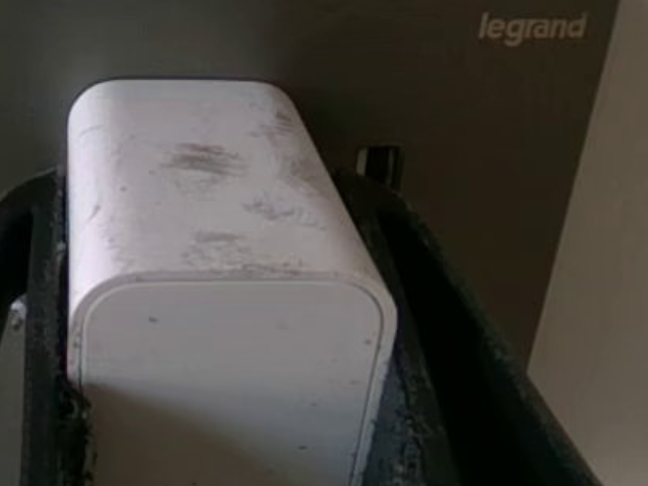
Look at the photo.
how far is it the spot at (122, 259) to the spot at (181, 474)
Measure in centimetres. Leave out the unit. 2.4
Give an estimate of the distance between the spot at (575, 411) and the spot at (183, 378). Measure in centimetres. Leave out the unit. 9.6
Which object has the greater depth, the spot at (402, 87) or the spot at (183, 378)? spot at (402, 87)
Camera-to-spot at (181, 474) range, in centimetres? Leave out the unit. 10.2
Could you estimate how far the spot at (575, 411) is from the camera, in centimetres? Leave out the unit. 17.6
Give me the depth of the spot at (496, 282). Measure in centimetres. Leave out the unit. 15.2
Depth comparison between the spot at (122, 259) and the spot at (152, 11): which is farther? spot at (152, 11)
